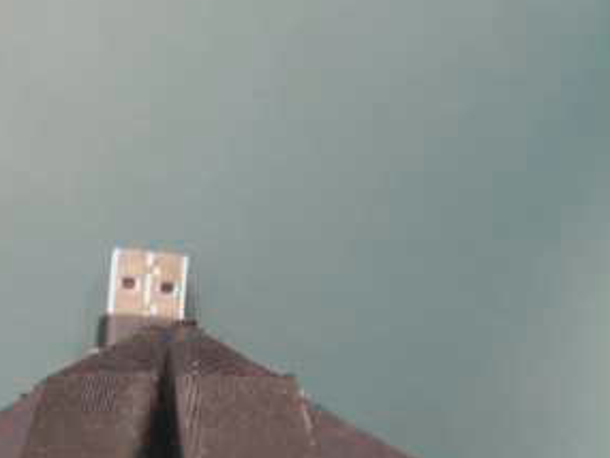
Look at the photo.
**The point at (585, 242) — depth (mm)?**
Roughly 230 mm

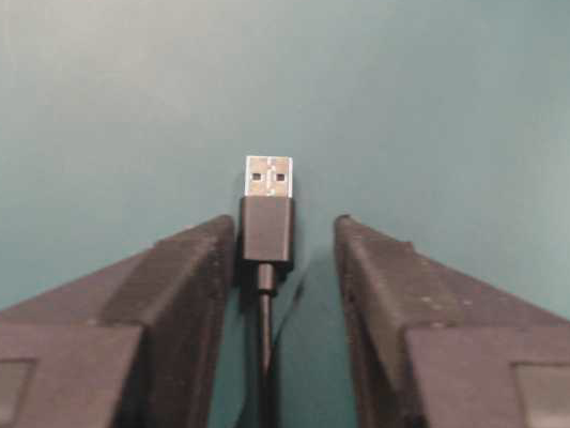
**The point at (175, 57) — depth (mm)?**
Roughly 176 mm

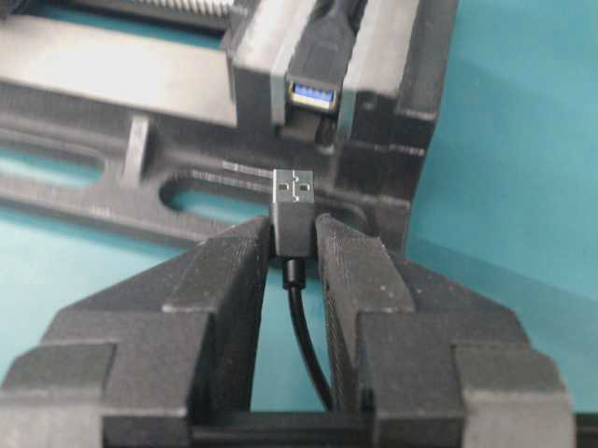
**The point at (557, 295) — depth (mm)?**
Roughly 193 mm

